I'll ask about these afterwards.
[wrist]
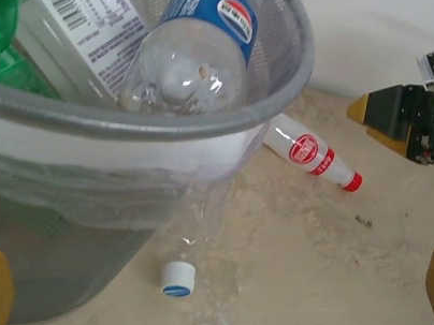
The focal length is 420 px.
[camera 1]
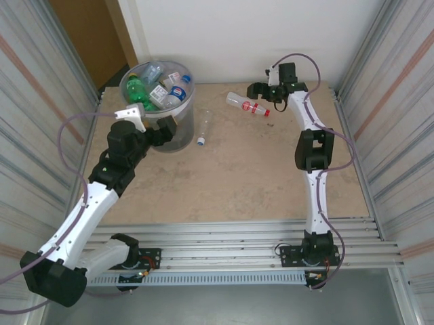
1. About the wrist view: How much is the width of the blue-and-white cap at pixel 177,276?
1 in
